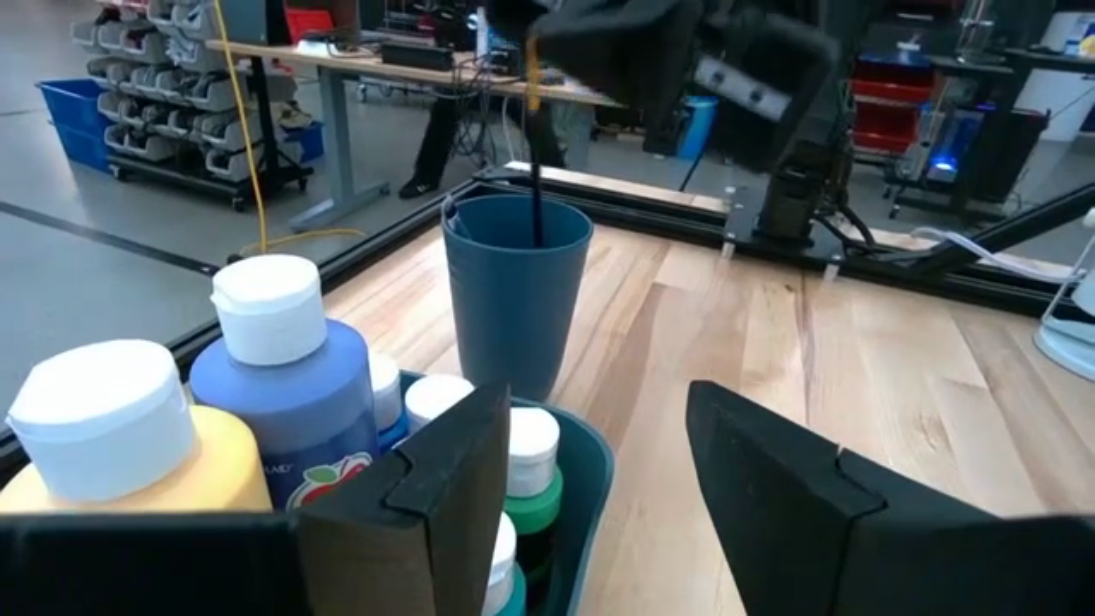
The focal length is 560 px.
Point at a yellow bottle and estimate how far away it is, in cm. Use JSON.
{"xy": [134, 452], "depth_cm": 10.8}
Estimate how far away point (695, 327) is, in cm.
47.0
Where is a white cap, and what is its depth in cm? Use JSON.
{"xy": [100, 421], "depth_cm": 10.2}
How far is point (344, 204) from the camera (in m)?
2.810
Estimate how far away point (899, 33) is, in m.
3.438
